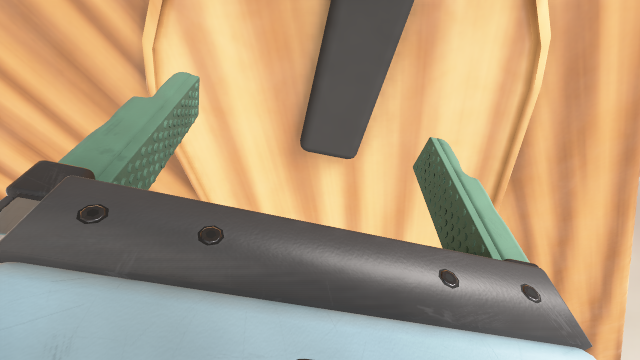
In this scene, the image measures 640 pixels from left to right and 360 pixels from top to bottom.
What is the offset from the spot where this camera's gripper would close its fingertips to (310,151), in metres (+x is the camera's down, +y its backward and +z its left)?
(0.003, -0.107, 0.006)

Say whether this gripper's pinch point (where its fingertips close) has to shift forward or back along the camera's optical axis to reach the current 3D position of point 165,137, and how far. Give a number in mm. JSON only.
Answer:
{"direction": "back", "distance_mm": 41}

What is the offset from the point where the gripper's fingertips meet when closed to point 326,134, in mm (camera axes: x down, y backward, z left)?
(-10, -95, -7)

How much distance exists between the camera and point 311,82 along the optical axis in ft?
0.775

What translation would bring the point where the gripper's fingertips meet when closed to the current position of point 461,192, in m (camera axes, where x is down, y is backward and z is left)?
(0.031, 0.030, -0.057)

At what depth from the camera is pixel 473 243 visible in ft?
0.346

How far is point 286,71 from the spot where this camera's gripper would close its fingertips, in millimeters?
100

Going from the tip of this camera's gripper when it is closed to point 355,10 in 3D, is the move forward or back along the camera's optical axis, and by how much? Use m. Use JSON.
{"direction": "forward", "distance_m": 0.037}

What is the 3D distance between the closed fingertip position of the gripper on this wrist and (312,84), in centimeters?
8.8

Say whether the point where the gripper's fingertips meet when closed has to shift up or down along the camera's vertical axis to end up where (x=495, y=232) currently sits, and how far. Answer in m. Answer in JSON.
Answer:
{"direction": "down", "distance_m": 0.044}

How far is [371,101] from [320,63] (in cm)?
4.6

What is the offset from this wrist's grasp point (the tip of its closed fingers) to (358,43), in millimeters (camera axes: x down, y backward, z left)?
(-62, -50, -27)

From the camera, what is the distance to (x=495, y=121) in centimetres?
25.6

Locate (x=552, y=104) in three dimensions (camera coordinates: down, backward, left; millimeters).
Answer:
(-62, -255, -191)

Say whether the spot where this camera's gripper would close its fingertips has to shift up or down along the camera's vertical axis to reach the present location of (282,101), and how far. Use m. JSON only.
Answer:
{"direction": "up", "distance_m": 0.036}

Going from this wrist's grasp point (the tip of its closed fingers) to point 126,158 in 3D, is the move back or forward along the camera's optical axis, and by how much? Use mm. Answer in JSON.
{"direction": "back", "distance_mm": 64}

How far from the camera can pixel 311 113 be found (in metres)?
0.235

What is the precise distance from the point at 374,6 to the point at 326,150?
0.109 m

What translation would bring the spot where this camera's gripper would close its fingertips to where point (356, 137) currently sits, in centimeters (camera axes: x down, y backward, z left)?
(-0.8, -9.6, -3.1)

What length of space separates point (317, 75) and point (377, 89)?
0.144 feet
